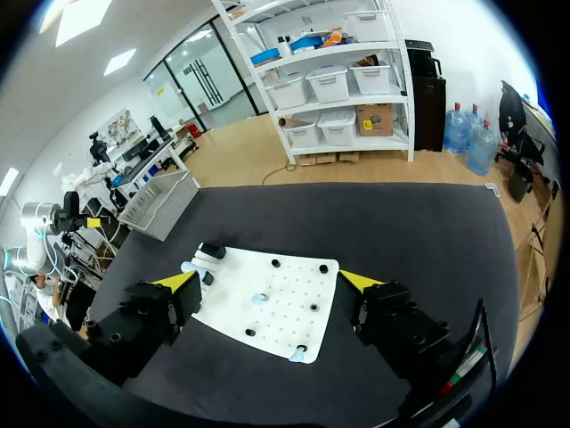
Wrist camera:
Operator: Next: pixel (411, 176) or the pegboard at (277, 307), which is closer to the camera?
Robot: the pegboard at (277, 307)
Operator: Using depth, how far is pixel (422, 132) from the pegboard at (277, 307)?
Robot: around 178.5 cm
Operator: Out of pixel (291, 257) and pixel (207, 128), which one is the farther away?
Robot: pixel (207, 128)
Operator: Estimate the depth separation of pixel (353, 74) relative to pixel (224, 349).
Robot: around 90.2 cm
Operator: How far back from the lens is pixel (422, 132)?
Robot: around 117.0 cm
